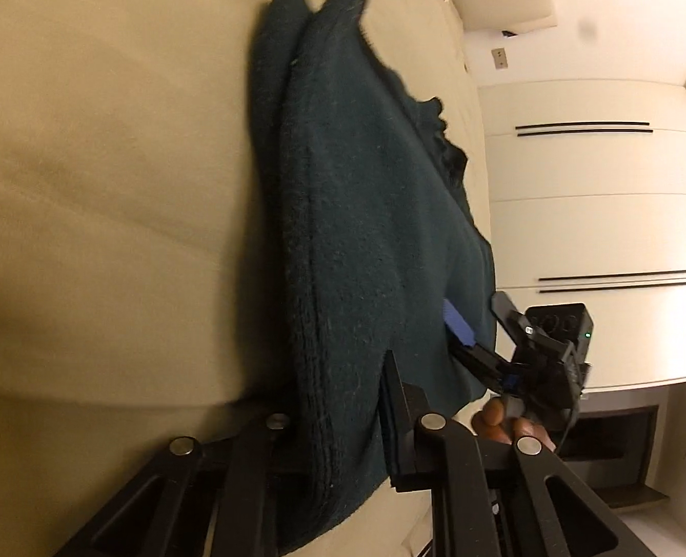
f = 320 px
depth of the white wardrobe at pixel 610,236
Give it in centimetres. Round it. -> 127cm
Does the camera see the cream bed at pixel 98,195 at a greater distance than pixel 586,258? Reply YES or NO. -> NO
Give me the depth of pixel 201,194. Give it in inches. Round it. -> 4in
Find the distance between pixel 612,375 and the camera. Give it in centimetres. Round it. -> 118cm
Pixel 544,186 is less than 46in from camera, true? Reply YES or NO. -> NO
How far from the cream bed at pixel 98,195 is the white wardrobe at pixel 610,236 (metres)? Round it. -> 1.95m
